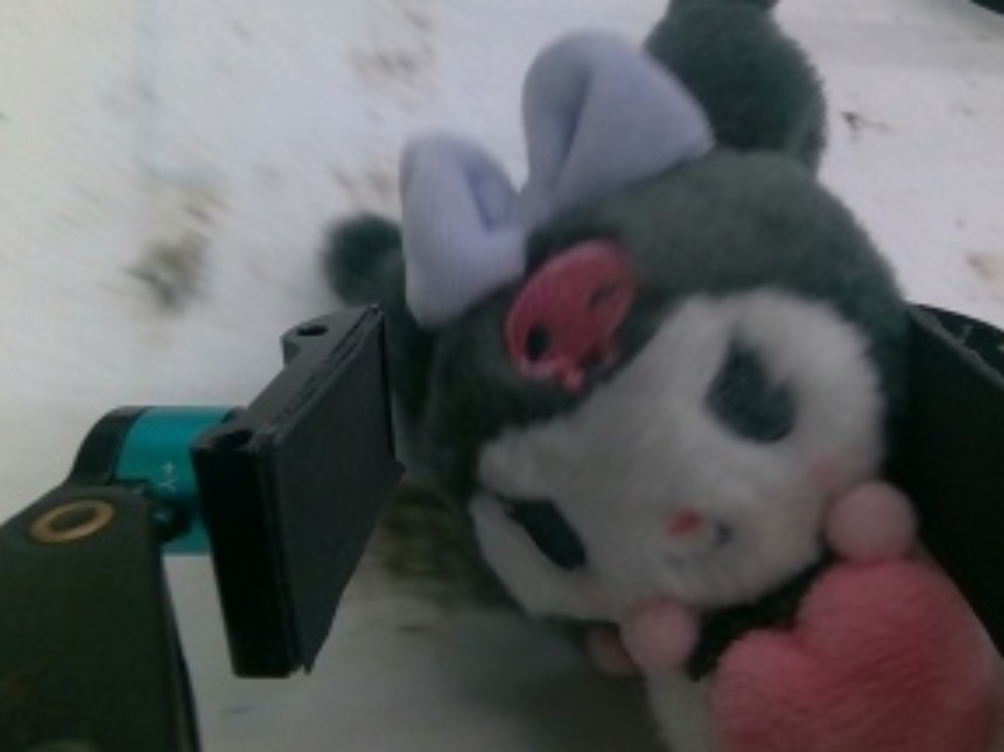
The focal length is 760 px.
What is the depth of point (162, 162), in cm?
15.0
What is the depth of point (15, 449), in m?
0.117
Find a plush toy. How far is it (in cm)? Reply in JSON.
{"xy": [645, 309], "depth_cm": 8.3}
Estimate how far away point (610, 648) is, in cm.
11.0
